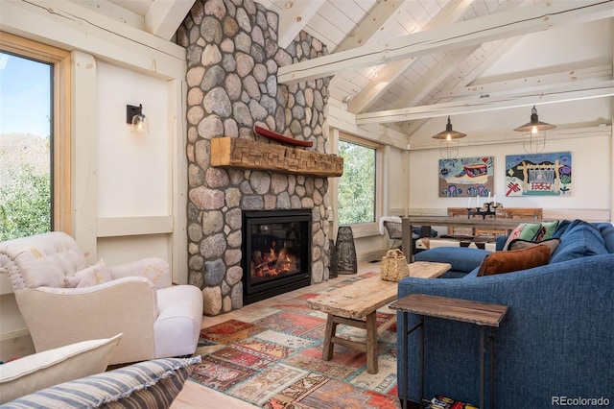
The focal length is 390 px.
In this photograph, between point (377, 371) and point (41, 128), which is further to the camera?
point (41, 128)

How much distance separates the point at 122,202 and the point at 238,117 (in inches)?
52.7

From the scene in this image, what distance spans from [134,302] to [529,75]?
25.1 ft

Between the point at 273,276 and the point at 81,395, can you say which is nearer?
the point at 81,395

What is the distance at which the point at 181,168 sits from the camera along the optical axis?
3.67 metres

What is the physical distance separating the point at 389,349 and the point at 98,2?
3516 mm

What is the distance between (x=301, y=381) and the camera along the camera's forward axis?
7.55ft

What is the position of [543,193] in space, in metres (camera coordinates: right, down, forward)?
(4.42, -0.21, 7.21)

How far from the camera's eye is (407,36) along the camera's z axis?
3.52 m

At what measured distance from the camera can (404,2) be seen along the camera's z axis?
470 centimetres

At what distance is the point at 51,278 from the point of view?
2283 mm

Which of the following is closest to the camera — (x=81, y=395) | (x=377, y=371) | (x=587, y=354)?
(x=81, y=395)

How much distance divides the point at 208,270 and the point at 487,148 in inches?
253

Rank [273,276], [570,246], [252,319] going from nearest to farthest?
[570,246] → [252,319] → [273,276]

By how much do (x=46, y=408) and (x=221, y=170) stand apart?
10.3 ft

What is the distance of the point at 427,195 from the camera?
8.44 metres

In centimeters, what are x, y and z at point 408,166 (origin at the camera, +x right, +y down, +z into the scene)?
(227, -85, 865)

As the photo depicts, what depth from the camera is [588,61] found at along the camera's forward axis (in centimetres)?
666

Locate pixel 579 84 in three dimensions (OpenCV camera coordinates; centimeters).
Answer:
(355, -155, 501)

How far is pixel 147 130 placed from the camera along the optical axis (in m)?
3.45

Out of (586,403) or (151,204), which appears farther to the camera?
(151,204)

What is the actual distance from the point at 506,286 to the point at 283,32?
3.58 metres

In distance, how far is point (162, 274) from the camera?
3.12m
